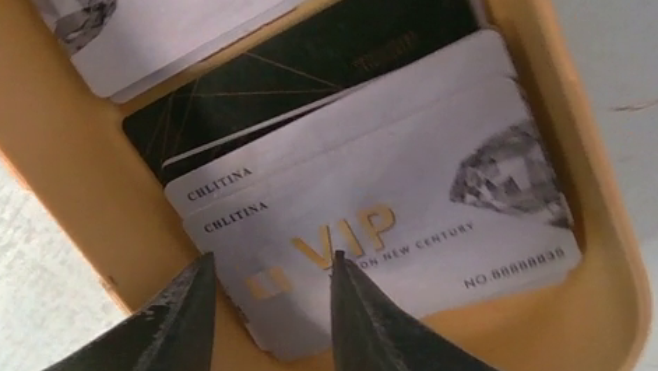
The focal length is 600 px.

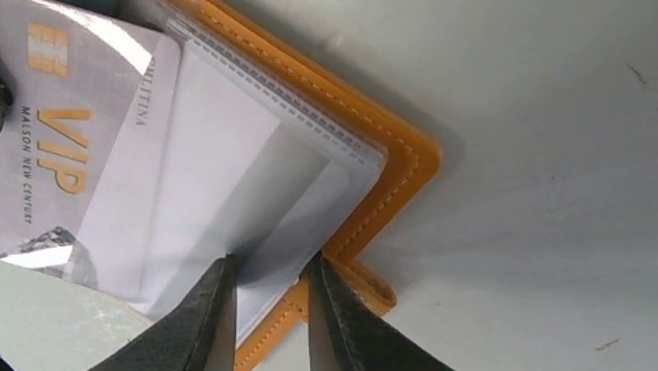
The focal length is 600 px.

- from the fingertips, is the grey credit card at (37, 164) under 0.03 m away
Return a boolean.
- false
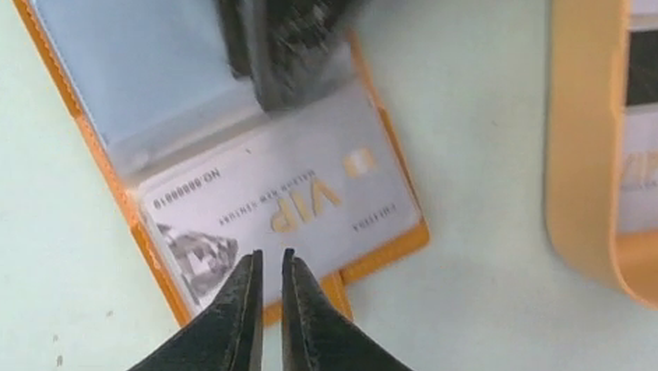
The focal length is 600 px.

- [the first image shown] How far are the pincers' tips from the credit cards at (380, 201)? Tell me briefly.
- Around 0.032 m to the credit cards at (380, 201).
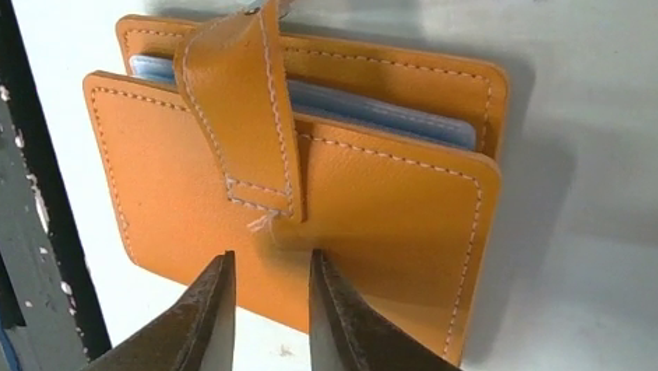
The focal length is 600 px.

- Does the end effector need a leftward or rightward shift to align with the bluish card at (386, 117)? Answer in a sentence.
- I'm going with right.
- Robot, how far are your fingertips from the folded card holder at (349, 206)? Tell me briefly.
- 0.028 m.
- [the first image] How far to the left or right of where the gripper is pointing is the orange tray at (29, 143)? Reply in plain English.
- 0.049 m to the left to line up with the orange tray at (29, 143).
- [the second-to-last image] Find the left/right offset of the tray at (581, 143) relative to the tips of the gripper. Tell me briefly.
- Probably 0.119 m to the right.
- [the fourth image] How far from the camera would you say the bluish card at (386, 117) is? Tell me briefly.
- Maybe 0.130 m.
